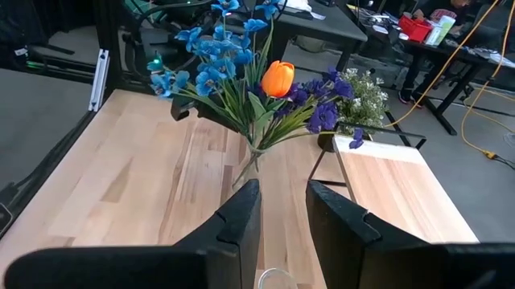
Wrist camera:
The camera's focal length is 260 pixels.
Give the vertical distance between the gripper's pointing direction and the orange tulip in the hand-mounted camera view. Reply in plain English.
2.2 centimetres up.
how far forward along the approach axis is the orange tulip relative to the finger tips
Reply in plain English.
Still 22.0 centimetres.
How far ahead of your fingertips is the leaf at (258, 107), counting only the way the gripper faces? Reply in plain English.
25.1 centimetres from the fingertips.
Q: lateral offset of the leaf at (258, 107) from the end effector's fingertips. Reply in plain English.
Maybe 1.6 centimetres to the left.
